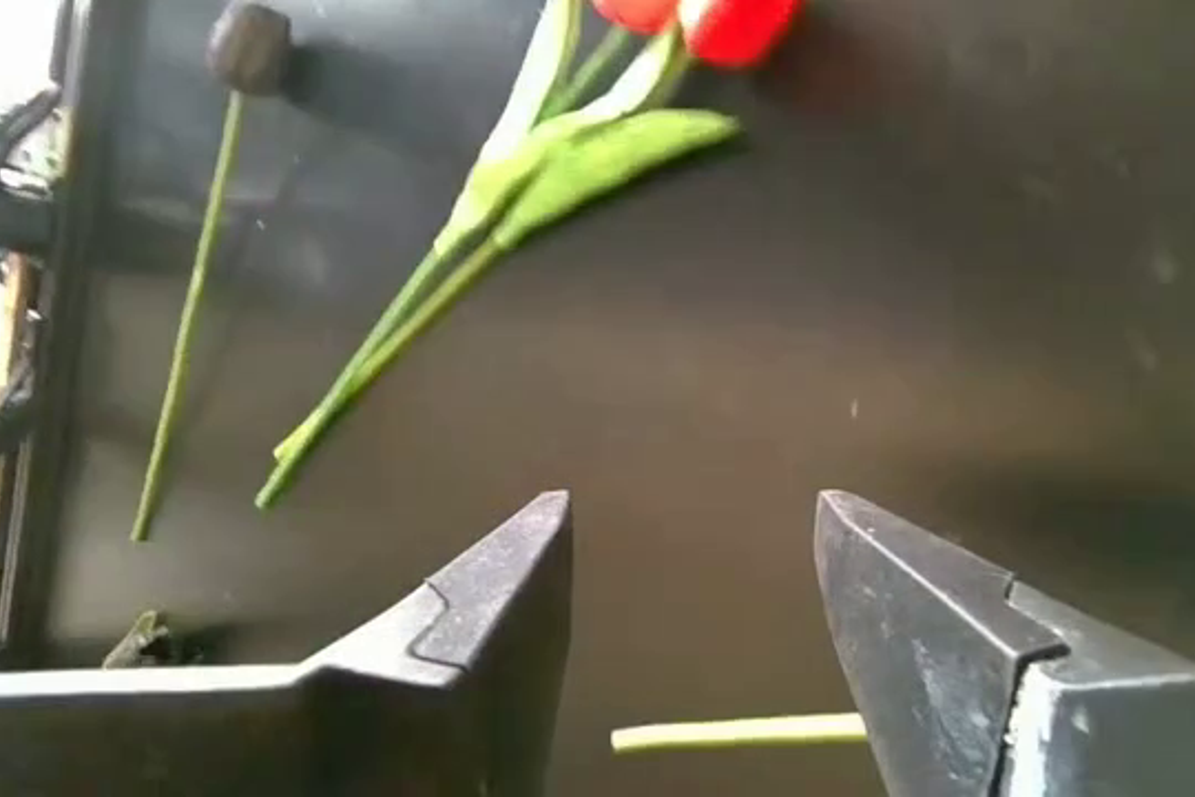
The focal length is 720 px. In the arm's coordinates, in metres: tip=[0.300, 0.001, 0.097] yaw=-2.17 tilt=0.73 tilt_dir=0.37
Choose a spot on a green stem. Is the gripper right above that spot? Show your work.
Green stem: pixel (729, 733)
Where the gripper would land: (917, 477)
Gap right in the picture ≈ -0.056 m
Gap up in the picture ≈ -0.082 m
Picture right, in the arm's axes = (cos(yaw), sin(yaw)) = (cos(-2.17), sin(-2.17)) = (-0.564, -0.826)
Picture up, in the arm's axes = (-sin(yaw), cos(yaw)) = (0.826, -0.564)
Move = gap right * picture right + gap up * picture up = -0.056 * (-0.564, -0.826) + (-0.082) * (0.826, -0.564) = (-0.036, 0.093) m
Target = tip + move = (0.300, 0.001) + (-0.036, 0.093) = (0.264, 0.094) m
Distance to move = sqrt((-0.036)^2 + 0.093^2) = 0.100 m
Lined up (within 0.02 m)? 0.100 >= 0.02, so no
